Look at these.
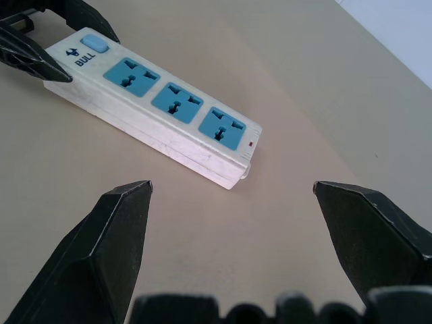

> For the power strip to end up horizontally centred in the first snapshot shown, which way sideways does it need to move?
Right
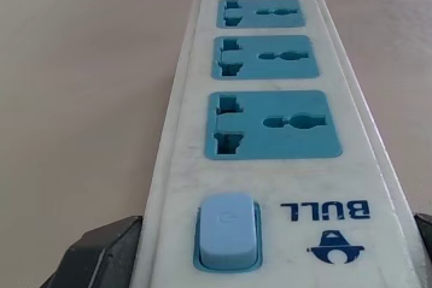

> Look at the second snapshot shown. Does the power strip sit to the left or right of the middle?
Right
